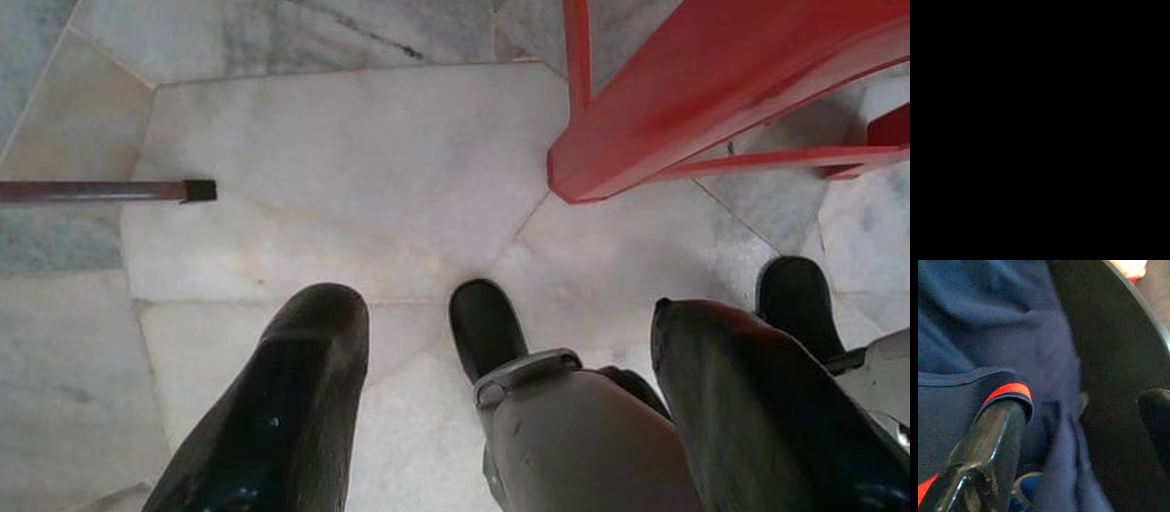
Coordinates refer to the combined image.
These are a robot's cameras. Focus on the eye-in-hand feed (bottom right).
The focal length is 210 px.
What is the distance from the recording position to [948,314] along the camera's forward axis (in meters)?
0.124

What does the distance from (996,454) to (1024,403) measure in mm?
34

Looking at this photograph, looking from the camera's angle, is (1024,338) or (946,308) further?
(1024,338)

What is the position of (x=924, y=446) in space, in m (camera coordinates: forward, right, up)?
(0.104, -0.057, -0.029)

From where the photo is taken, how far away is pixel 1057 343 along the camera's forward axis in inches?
7.20

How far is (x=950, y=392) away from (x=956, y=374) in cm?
1.0

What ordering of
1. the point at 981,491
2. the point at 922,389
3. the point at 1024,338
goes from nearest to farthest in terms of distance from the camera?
the point at 981,491 < the point at 922,389 < the point at 1024,338

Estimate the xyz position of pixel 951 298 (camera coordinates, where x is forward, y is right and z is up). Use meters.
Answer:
(0.122, -0.053, 0.050)

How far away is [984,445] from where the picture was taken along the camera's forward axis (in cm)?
6.2

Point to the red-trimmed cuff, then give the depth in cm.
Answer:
(1006, 392), 9.5 cm

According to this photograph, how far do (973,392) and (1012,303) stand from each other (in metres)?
0.076

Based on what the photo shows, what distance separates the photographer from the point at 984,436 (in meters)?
0.064

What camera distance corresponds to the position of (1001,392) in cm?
9.6

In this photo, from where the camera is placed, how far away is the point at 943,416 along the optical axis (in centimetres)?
11.2

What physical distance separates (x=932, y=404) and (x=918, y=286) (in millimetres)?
64

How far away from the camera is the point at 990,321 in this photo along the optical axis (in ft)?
0.457

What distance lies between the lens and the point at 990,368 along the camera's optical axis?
0.427 feet
